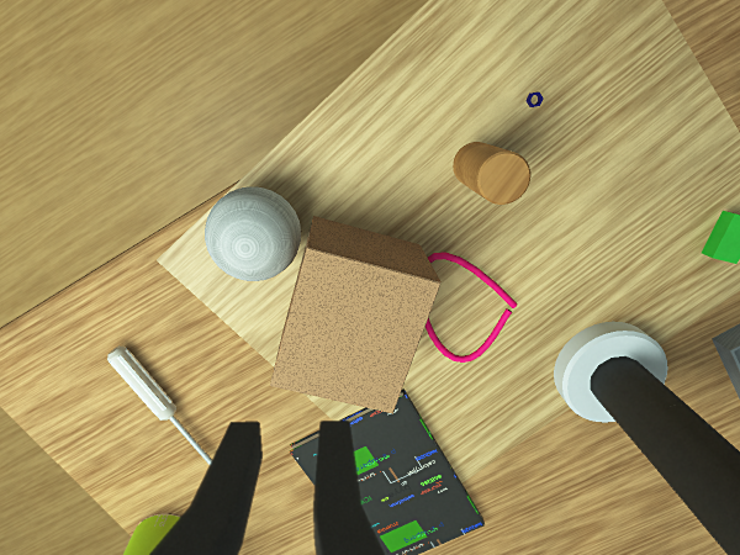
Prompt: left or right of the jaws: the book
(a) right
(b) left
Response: (a)

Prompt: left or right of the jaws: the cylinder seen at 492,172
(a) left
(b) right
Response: (b)

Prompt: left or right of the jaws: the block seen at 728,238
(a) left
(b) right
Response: (b)

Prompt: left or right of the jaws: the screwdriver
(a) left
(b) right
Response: (a)

